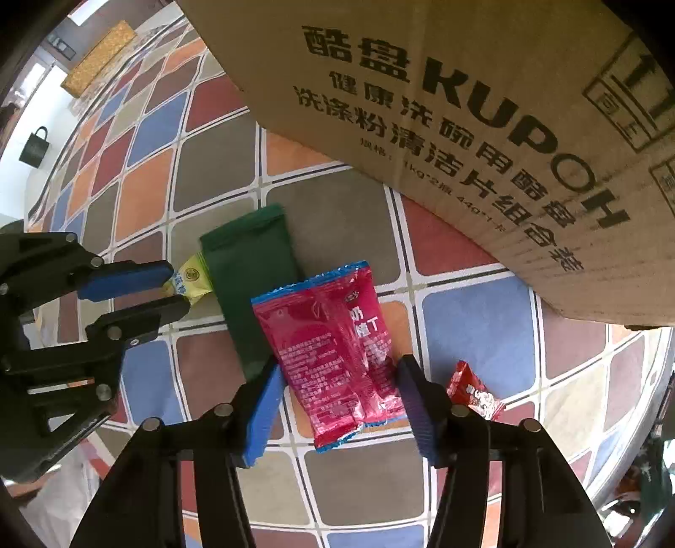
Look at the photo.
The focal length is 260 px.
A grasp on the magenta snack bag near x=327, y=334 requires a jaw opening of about 0.05 m.
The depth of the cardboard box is 0.04 m.
